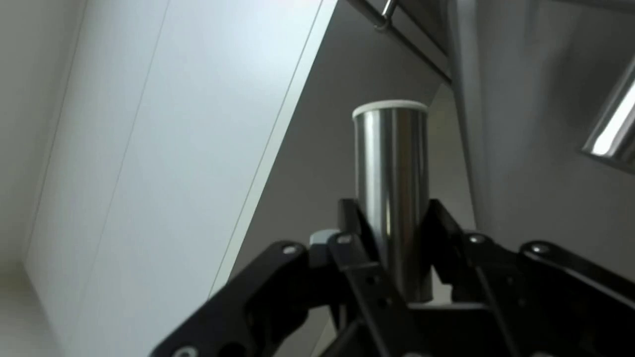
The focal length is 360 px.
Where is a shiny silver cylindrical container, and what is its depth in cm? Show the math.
Location: (391, 143)
Opposite edges: (358, 202), (428, 200)
Apparent span = sqrt((428 - 358)^2 + (202 - 200)^2) = 70 px
Actual span: about 2.8 cm
Depth = focal length * actual span / apparent span = 360 * 2.8 / 70 = 14.4 cm
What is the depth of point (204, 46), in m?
0.503
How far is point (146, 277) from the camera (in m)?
0.567
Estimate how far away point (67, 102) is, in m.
0.776
